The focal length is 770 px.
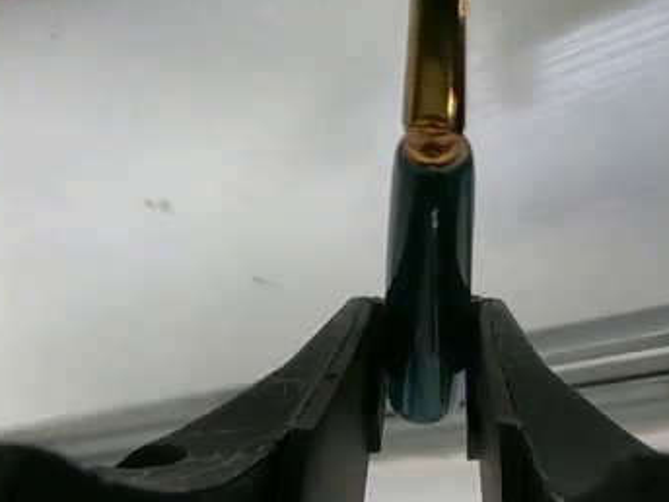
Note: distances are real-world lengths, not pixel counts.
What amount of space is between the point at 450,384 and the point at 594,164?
3.39 inches

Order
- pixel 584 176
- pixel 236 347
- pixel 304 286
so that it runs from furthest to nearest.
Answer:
pixel 236 347
pixel 304 286
pixel 584 176

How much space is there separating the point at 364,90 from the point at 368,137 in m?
0.01

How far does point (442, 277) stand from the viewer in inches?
4.58

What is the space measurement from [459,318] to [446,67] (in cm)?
4.3

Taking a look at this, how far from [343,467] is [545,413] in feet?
0.11

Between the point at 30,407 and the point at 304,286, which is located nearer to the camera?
the point at 304,286

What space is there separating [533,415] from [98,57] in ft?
0.57

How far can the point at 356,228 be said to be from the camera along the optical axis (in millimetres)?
232

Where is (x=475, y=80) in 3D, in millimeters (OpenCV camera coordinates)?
(35, -42, 186)

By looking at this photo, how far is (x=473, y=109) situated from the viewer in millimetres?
192

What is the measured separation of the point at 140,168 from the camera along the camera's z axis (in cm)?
24.3

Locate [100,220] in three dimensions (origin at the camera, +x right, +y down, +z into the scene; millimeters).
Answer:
(-76, -10, 265)

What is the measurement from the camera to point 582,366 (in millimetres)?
242

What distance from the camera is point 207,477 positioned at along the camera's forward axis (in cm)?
6.9

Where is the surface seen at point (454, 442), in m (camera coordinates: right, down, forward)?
(0.045, 0.072, 0.285)

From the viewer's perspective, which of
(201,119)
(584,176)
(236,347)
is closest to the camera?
(584,176)

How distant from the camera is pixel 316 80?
0.20m

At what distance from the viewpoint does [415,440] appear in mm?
294

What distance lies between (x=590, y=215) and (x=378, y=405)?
9.2 cm

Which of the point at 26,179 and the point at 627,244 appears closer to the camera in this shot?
the point at 627,244

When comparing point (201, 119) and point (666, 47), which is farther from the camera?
point (201, 119)

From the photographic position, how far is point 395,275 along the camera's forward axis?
12.0 centimetres
